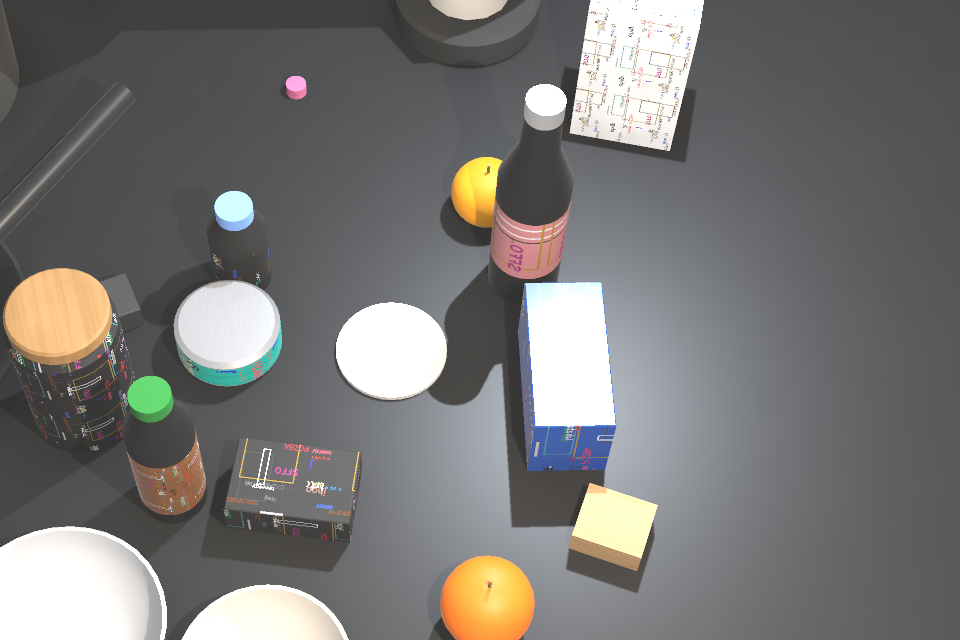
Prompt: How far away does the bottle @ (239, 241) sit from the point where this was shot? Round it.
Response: It's about 1.3 metres away.

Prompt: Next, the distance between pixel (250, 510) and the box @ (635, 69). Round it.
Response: Roughly 0.5 metres.

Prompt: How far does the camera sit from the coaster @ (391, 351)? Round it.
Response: I'd say 1.3 metres.

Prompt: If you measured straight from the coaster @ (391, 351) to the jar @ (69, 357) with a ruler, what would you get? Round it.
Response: Straight line: 0.3 metres.

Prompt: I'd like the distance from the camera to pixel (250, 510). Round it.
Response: Depth: 1.2 metres.

